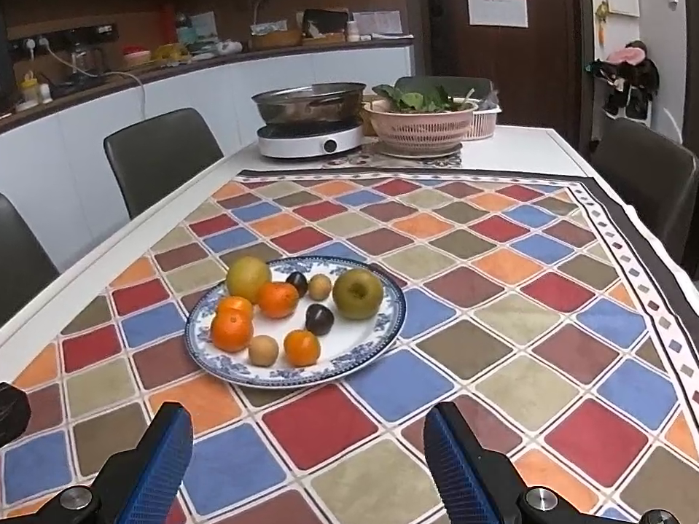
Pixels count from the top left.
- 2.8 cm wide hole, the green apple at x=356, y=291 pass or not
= Nope.
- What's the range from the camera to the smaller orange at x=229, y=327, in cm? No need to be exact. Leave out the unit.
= 40
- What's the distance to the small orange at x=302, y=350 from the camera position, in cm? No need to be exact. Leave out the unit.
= 37
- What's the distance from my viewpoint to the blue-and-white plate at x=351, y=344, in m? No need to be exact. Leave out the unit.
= 0.40
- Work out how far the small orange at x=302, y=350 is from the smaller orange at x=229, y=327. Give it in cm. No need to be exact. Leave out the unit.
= 7
